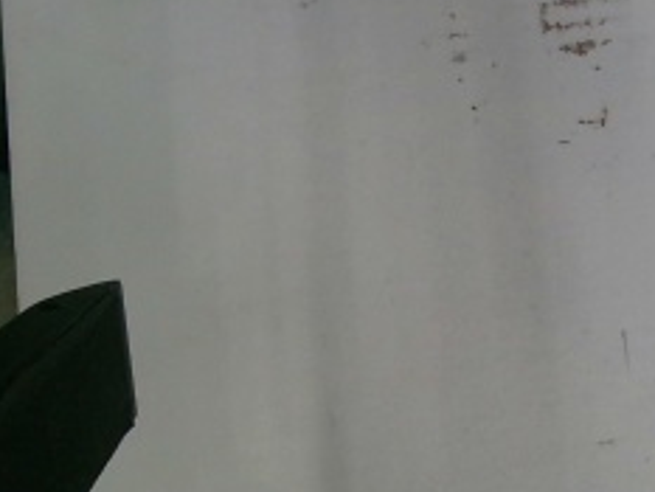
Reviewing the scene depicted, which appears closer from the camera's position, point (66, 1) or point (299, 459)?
point (299, 459)

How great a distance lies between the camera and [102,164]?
0.248m

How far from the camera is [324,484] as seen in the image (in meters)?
0.232

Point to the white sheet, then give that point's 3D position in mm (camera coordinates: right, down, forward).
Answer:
(397, 282), at (29, 15, 246)

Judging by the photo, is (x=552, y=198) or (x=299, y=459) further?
(x=552, y=198)

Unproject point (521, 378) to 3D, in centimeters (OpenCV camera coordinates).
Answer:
(7.9, 5.4, 24.2)

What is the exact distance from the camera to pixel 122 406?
0.093 m

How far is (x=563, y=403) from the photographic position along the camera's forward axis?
24.1 cm

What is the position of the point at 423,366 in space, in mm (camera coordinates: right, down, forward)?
(38, 48, 241)

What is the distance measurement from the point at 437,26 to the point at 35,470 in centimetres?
24.2

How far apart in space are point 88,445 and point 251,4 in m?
0.220

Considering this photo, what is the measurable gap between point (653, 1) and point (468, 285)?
158mm

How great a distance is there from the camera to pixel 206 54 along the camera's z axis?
257 mm

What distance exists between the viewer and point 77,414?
0.261 feet

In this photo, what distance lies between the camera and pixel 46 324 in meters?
0.081

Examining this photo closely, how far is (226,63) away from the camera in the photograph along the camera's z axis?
25.7 centimetres

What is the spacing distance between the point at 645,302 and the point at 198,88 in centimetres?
20.6
